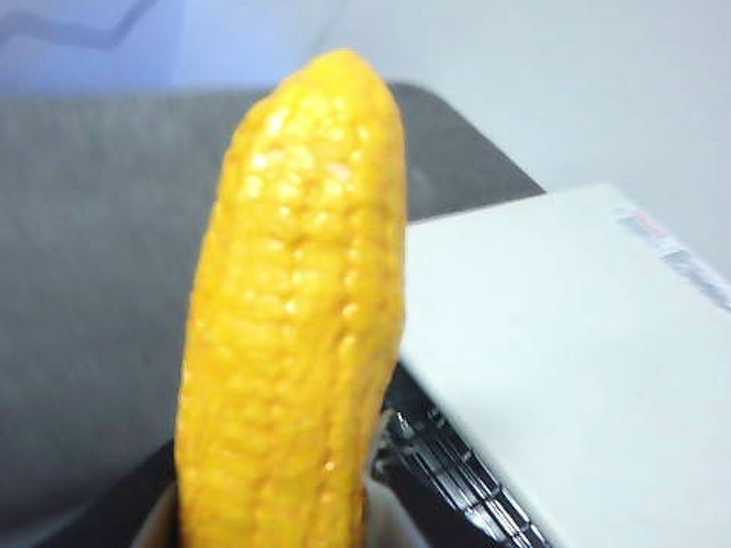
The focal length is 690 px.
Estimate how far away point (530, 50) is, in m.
0.680
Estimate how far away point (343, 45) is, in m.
0.848
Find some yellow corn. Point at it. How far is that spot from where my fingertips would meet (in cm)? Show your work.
Where the fingertips would meet: at (273, 458), depth: about 13.4 cm
Yellow corn: at (294, 357), depth: about 9.8 cm
Forward = object depth - fingertip depth = 9.8 - 13.4 = -3.6 cm
Right of the fingertips: about 0.3 cm
Down from the fingertips: about -2.1 cm
Distance = sqrt(forward^2 + right^2 + down^2) = sqrt((-3.6)^2 + 0.3^2 + (-2.1)^2) = 4.2 cm
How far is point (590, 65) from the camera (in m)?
0.638
